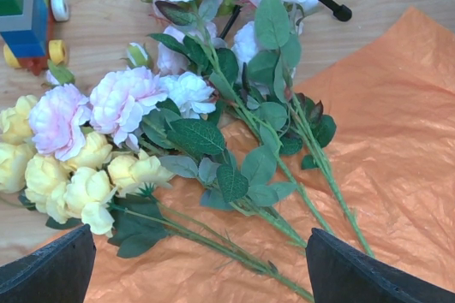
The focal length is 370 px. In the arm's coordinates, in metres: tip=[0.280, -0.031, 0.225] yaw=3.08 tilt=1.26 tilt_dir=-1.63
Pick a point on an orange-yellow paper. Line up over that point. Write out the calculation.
Orange-yellow paper: pixel (446, 145)
Where the gripper would land: (198, 291)
Offset right in the image ~ 0.255 m
Offset up in the image ~ 0.146 m
Image right, in the arm's axes = (cos(yaw), sin(yaw)) = (cos(3.08), sin(3.08)) = (-0.998, 0.062)
Image up, in the arm's axes = (-sin(yaw), cos(yaw)) = (-0.062, -0.998)
Move = offset right * image right + offset up * image up = 0.255 * (-0.998, 0.062) + 0.146 * (-0.062, -0.998) = (-0.264, -0.130) m
New position = tip + move = (0.280, -0.031) + (-0.264, -0.130) = (0.016, -0.161) m
Length of the move = sqrt((-0.264)**2 + (-0.130)**2) = 0.294 m
Lined up before the move (within 0.02 m)? 0.294 >= 0.02, so no
